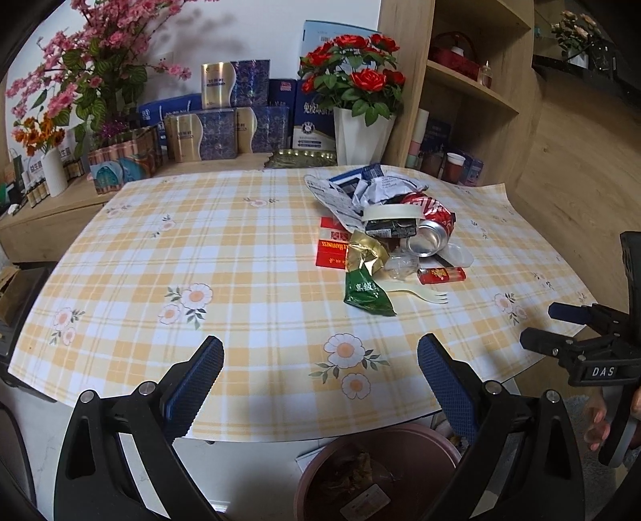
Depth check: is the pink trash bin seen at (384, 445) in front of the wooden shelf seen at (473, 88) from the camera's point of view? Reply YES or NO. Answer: YES.
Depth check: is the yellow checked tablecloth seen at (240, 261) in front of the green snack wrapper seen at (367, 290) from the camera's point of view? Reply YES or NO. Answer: NO.
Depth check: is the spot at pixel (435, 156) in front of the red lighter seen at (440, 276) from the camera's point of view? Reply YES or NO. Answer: NO.
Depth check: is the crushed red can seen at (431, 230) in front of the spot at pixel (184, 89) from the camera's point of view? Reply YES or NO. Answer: YES.
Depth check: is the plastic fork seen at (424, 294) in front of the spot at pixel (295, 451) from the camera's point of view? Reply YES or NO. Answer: YES.
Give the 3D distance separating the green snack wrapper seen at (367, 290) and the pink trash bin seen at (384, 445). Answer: 0.318 m.
